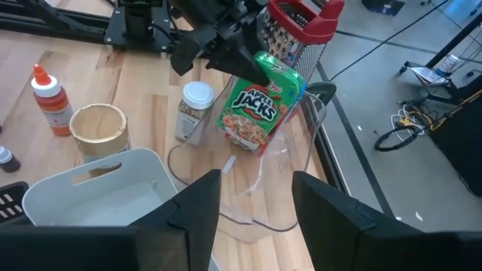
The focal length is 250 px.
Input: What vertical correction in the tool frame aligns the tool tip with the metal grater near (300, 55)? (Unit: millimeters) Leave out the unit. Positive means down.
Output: -42
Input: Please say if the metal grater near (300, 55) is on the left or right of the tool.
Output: right
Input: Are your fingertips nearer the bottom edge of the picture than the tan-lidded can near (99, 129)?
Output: yes
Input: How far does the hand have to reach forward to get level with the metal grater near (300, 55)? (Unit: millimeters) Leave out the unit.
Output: 322
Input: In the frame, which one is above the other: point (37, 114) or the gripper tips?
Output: point (37, 114)
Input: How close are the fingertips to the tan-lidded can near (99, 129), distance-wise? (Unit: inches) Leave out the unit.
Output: 9.5
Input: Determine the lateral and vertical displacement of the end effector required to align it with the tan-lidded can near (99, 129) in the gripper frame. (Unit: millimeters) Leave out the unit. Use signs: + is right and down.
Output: [-171, 33]
